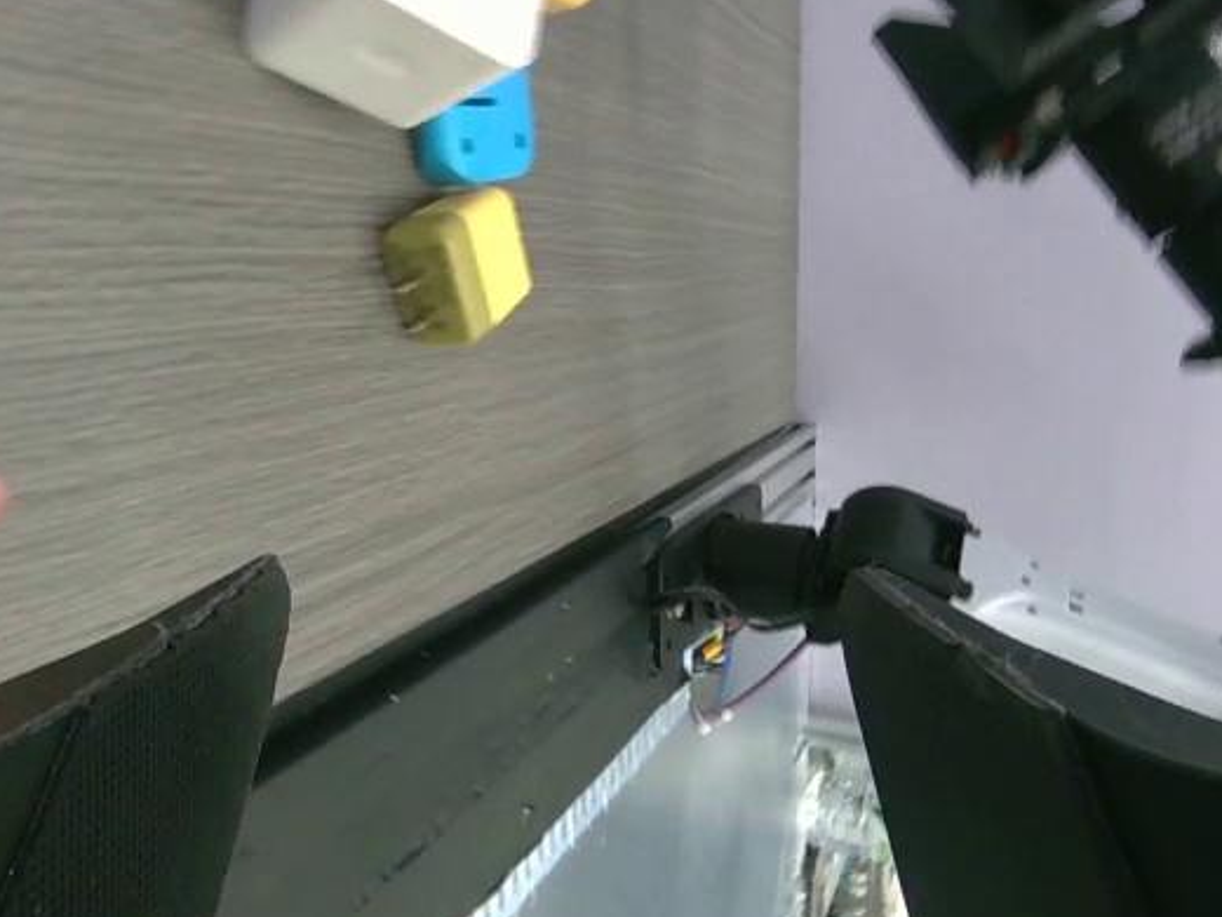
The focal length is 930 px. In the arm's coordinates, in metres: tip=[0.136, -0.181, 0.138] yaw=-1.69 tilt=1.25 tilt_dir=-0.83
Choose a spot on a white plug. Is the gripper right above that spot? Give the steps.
White plug: at (393, 3)
Spot straight below the gripper: (73, 529)
Error right in the image ≈ 0.041 m
Error up in the image ≈ 0.118 m
Image right, in the arm's axes = (cos(yaw), sin(yaw)) = (cos(-1.69), sin(-1.69)) = (-0.119, -0.993)
Image up, in the arm's axes = (-sin(yaw), cos(yaw)) = (0.993, -0.119)
Move = error right · image right + error up · image up = 0.041 · (-0.119, -0.993) + 0.118 · (0.993, -0.119) = (0.112, -0.055) m
Target = tip + move = (0.136, -0.181) + (0.112, -0.055) = (0.248, -0.236) m
Distance to move = √(0.112² + (-0.055)²) = 0.125 m
Lined up (within 0.02 m)? 0.125 ≥ 0.02, so no
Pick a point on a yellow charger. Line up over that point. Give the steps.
Yellow charger: at (457, 255)
Spot straight below the gripper: (73, 529)
Error right in the image ≈ 0.112 m
Error up in the image ≈ 0.074 m
Image right, in the arm's axes = (cos(yaw), sin(yaw)) = (cos(-1.69), sin(-1.69)) = (-0.119, -0.993)
Image up, in the arm's axes = (-sin(yaw), cos(yaw)) = (0.993, -0.119)
Move = error right · image right + error up · image up = 0.112 · (-0.119, -0.993) + 0.074 · (0.993, -0.119) = (0.060, -0.120) m
Target = tip + move = (0.136, -0.181) + (0.060, -0.120) = (0.196, -0.301) m
Distance to move = √(0.060² + (-0.120)²) = 0.134 m
Lined up before the move (within 0.02 m)? 0.134 ≥ 0.02, so no
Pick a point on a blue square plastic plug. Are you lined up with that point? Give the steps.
Blue square plastic plug: at (478, 142)
Spot straight below the gripper: (73, 529)
Error right in the image ≈ 0.136 m
Error up in the image ≈ 0.115 m
Image right, in the arm's axes = (cos(yaw), sin(yaw)) = (cos(-1.69), sin(-1.69)) = (-0.119, -0.993)
Image up, in the arm's axes = (-sin(yaw), cos(yaw)) = (0.993, -0.119)
Move = error right · image right + error up · image up = 0.136 · (-0.119, -0.993) + 0.115 · (0.993, -0.119) = (0.098, -0.149) m
Target = tip + move = (0.136, -0.181) + (0.098, -0.149) = (0.234, -0.330) m
Distance to move = √(0.098² + (-0.149)²) = 0.178 m
Lined up (within 0.02 m)? 0.178 ≥ 0.02, so no
